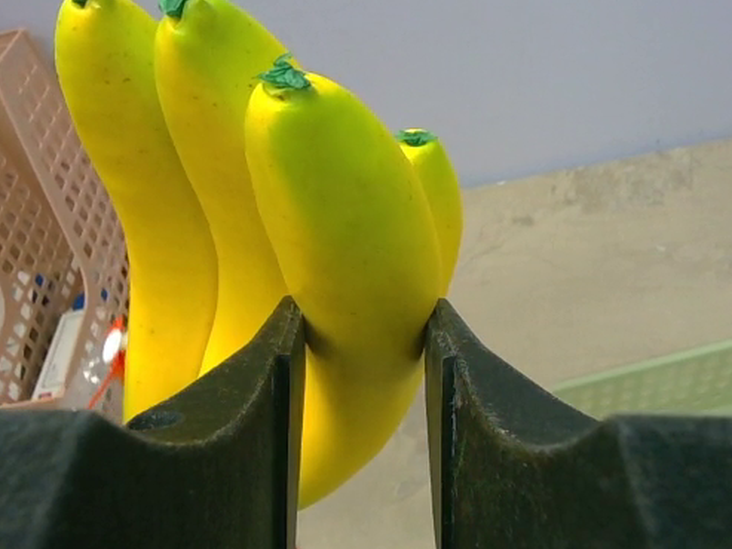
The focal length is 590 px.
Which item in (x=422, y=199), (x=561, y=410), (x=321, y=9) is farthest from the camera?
(x=321, y=9)

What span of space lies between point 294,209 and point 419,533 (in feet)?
1.248

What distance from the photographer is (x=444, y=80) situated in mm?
575

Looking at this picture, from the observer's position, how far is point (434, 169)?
131 mm

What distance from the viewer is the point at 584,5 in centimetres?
53.0

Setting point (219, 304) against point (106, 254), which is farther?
point (106, 254)

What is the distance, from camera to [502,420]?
0.075 metres

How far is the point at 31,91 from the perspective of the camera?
49.3cm

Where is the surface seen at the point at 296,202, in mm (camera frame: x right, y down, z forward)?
(-13, -13, 108)

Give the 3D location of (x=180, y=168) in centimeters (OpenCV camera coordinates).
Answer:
(-4.4, -2.5, 13.9)

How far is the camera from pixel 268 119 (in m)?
0.098

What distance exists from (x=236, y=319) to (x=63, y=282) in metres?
0.543

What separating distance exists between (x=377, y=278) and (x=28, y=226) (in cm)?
58.1

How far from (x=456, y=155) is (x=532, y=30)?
15.1cm

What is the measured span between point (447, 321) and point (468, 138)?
1.744 feet

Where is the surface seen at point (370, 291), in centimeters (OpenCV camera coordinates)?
(0.1, 0.3, 12.2)

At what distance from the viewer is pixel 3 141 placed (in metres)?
0.563

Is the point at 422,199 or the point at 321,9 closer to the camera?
the point at 422,199

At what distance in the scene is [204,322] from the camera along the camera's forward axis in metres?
0.168

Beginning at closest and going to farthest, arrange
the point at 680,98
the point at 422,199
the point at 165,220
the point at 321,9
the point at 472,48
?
the point at 422,199 → the point at 165,220 → the point at 321,9 → the point at 472,48 → the point at 680,98

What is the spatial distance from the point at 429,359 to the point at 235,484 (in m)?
0.070

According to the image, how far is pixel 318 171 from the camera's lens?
0.338 ft

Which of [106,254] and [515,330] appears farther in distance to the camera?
[106,254]
